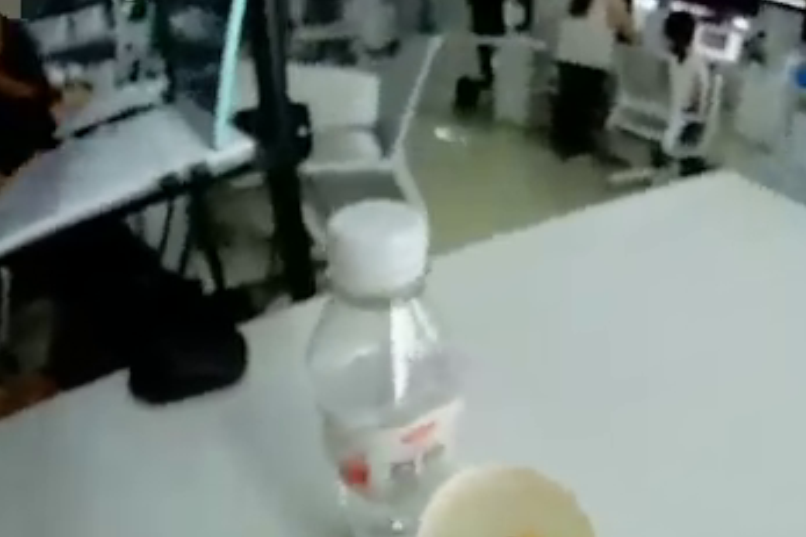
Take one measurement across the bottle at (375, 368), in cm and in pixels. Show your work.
True size: about 5.2 cm
Endpoints: (313, 383), (452, 352)
Size in pixels = sqrt((452 - 313)^2 + (383 - 352)^2) = 142 px
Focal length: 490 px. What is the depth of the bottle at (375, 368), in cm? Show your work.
Depth = focal length * true size / size in pixels = 490 * 5.2 / 142 = 17.9 cm
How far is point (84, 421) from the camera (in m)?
0.311
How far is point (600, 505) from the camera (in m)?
0.254
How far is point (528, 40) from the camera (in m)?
3.246
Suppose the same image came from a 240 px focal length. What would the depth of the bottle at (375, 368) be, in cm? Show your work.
Depth = focal length * true size / size in pixels = 240 * 5.2 / 142 = 8.8 cm
